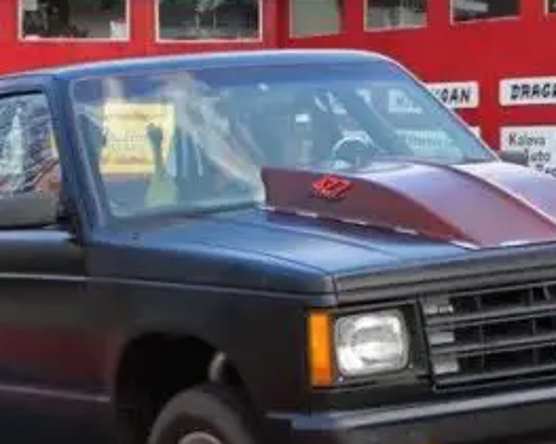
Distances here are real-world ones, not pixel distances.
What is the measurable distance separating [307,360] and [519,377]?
0.71 metres

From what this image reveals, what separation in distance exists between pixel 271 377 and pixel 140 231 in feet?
3.45

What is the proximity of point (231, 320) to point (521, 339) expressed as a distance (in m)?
0.89

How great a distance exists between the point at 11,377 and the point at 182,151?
3.57ft

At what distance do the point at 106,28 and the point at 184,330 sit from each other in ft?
120

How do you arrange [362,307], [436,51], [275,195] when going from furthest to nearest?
[436,51] > [275,195] > [362,307]

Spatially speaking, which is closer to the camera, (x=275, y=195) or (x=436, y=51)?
(x=275, y=195)

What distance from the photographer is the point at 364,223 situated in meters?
6.07

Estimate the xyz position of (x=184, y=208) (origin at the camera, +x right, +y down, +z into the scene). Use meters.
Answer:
(-0.33, -0.05, 6.60)

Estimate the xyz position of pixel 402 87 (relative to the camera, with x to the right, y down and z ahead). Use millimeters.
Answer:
(490, -526, 7399)

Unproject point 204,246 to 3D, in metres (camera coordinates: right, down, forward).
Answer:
(-0.24, 0.08, 6.04)

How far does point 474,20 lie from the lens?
38.3 meters

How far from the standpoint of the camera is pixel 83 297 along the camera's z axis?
259 inches

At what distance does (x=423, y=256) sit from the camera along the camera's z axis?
18.7 feet

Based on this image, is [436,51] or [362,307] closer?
[362,307]

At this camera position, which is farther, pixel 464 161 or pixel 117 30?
pixel 117 30

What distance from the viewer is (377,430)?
545 cm

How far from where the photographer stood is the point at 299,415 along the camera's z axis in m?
5.53

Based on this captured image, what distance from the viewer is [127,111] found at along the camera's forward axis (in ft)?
22.8

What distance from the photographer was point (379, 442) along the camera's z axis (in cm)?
544

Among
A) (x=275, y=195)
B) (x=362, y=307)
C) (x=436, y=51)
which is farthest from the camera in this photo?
(x=436, y=51)

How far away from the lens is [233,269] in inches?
229

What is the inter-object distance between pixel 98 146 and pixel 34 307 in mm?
632
